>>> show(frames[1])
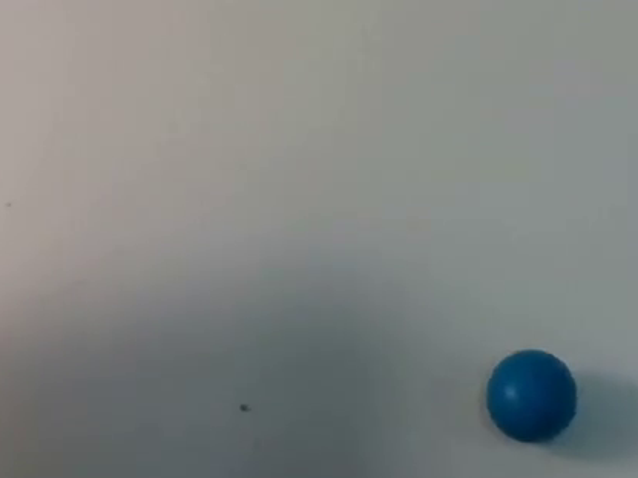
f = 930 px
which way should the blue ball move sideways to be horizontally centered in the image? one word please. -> left
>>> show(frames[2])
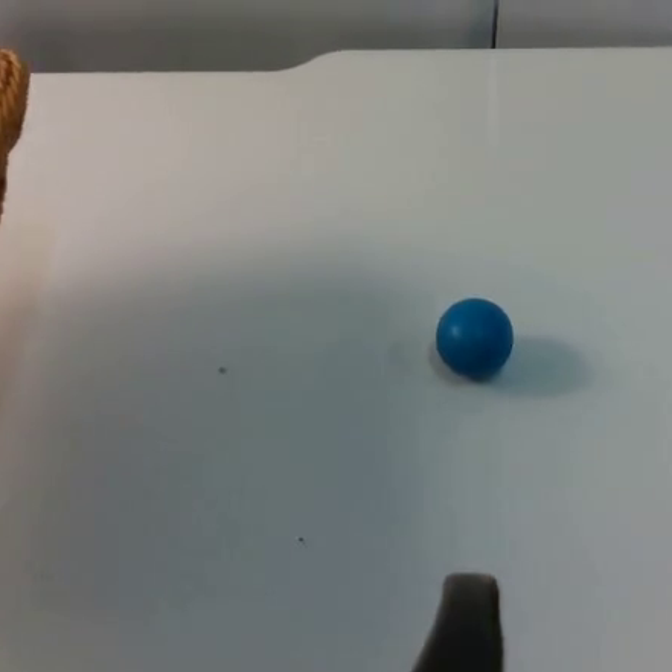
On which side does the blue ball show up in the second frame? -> right
